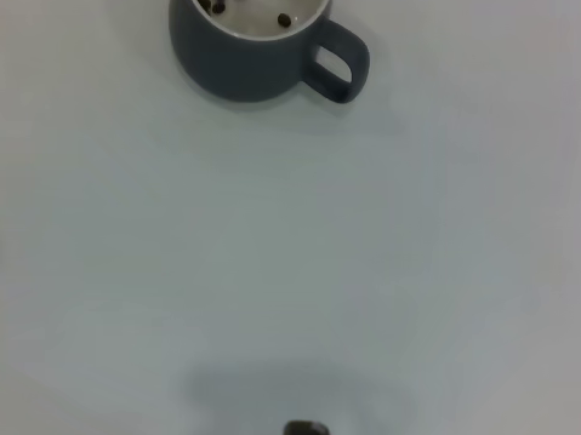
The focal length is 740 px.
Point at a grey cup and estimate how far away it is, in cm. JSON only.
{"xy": [234, 44], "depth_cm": 39.8}
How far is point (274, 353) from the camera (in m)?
0.452
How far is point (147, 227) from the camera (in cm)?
45.5
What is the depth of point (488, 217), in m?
0.477
